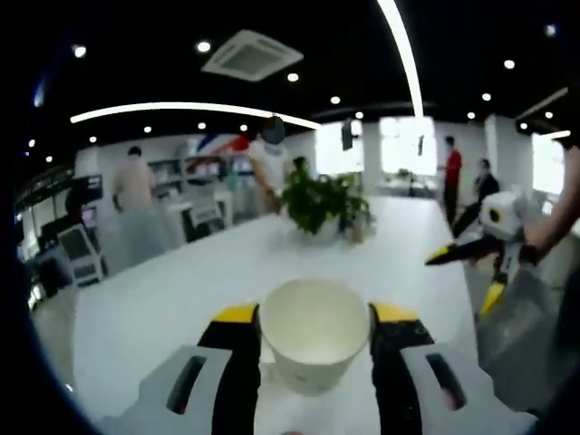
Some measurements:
3D dist pixel (407, 145) to pixel (307, 128): 309 cm
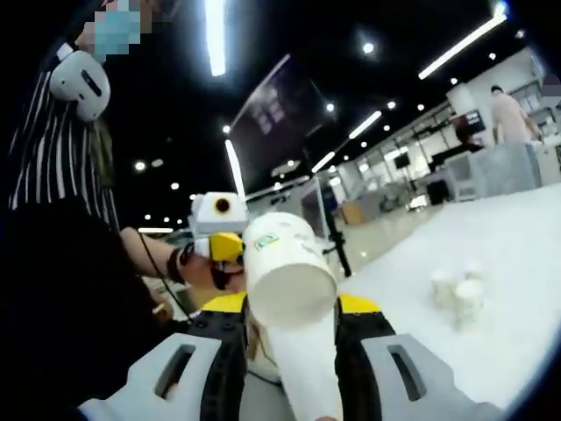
3D dist pixel (273, 147) to pixel (133, 172): 385 cm
